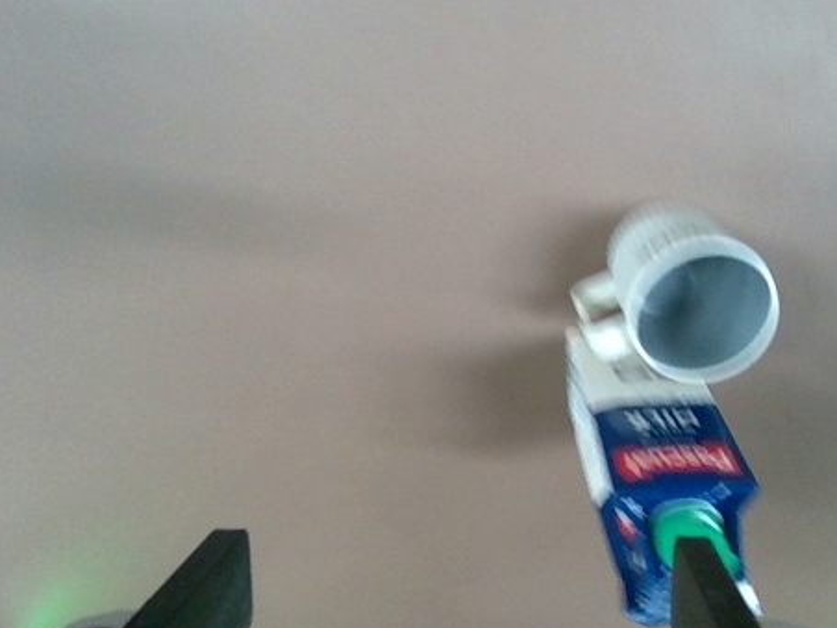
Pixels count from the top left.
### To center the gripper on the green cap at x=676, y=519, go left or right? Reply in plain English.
Compared with the jaws, the green cap at x=676, y=519 is off to the right.

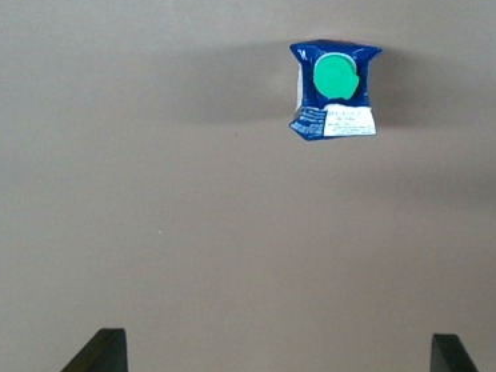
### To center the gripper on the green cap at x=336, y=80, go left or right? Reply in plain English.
Compared with the jaws, the green cap at x=336, y=80 is off to the right.

